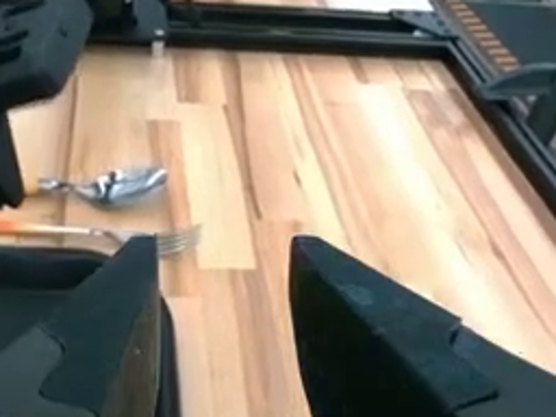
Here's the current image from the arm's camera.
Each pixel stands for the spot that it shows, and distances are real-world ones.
Between the spot at (405,20) and the spot at (305,61), what's the distance? -> 150mm
Which is nearer to us in this shot, the spoon or the spot at (470,185)? -> The spoon
Compute the norm of the vector from the spot at (546,68) to the spot at (420,283). -> 301mm
